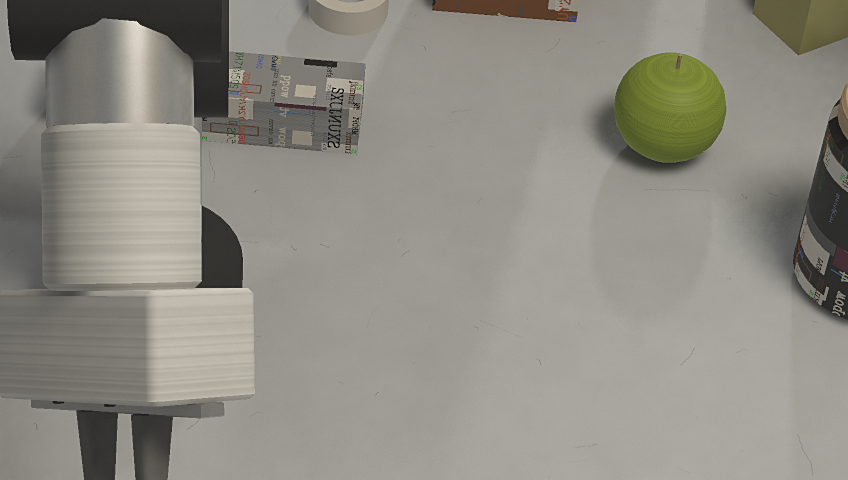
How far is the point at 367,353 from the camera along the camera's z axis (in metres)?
1.245

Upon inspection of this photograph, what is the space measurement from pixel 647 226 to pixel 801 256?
9.7cm

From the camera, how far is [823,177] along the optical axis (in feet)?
4.095

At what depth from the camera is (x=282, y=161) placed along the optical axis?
1.355 metres

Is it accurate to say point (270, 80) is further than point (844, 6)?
No

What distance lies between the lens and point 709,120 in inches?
52.83

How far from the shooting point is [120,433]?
3.904ft

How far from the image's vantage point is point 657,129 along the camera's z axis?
133.9cm

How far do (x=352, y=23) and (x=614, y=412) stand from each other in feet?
1.162

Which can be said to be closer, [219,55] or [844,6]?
[219,55]

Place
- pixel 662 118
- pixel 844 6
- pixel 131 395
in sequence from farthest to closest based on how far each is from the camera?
pixel 844 6 → pixel 662 118 → pixel 131 395

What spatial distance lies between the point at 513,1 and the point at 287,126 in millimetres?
202

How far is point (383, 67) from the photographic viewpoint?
4.679 ft

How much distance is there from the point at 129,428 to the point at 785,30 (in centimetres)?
54.1

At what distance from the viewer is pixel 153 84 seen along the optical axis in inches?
36.70

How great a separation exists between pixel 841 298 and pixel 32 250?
1.540 ft

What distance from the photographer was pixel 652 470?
1.197 m

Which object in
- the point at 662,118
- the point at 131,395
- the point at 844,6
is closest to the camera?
the point at 131,395

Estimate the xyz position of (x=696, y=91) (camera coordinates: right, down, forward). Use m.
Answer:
(0.165, -0.090, 1.338)

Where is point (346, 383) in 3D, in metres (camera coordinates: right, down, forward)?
(-0.043, 0.080, 1.227)

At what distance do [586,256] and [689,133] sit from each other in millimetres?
102

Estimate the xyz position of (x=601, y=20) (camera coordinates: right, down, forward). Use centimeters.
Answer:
(11.9, -14.7, 147.7)

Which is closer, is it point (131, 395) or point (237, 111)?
point (131, 395)
